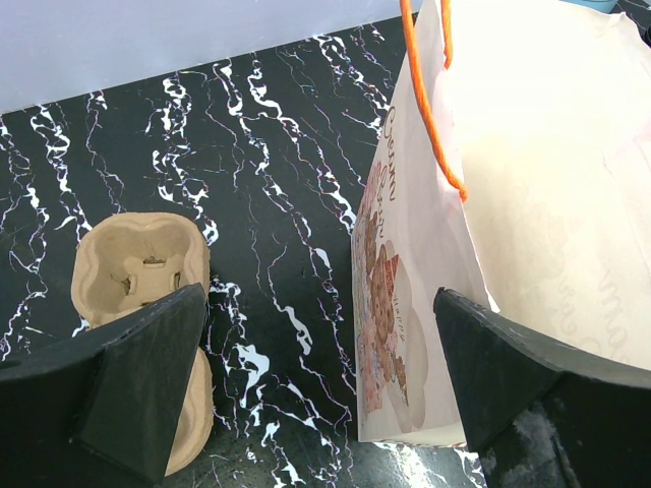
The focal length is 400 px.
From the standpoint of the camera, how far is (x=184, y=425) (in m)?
0.290

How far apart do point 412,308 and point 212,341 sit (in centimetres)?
24.4

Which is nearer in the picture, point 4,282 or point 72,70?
point 4,282

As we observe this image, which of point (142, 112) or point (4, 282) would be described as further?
point (142, 112)

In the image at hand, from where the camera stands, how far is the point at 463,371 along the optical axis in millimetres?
123

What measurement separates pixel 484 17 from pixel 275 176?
0.993ft

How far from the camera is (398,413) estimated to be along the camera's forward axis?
8.96 inches

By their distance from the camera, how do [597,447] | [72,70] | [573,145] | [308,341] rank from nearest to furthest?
[597,447] < [573,145] < [308,341] < [72,70]

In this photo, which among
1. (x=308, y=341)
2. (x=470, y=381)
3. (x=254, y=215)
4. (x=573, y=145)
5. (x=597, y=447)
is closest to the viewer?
(x=597, y=447)

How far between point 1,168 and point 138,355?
0.500 meters

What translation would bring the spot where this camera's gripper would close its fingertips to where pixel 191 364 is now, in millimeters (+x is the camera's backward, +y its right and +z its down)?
(15, -44, 20)

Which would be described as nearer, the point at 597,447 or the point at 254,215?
the point at 597,447

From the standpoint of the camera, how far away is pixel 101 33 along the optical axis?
460 mm

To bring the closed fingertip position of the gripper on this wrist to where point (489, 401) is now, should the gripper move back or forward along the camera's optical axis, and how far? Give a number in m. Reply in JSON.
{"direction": "back", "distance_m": 0.045}

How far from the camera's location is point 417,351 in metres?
0.194

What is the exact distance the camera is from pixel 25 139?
0.472 m

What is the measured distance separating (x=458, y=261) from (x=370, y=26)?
1.926 ft

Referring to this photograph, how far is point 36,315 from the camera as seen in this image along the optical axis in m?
0.379

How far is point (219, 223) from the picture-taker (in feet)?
1.441

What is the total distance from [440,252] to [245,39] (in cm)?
51.1

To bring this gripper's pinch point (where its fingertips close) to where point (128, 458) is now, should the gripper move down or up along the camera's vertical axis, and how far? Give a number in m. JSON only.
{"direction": "down", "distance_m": 0.030}

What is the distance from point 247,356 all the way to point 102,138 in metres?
0.327

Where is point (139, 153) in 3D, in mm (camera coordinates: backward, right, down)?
(-475, -225, -114)

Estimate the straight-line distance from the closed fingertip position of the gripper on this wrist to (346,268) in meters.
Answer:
0.277

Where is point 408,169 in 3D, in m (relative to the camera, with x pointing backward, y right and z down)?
(-0.209, 0.043, -0.041)

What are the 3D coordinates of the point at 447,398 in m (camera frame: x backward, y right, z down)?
(-0.160, 0.049, 0.061)

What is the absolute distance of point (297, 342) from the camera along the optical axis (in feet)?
1.268
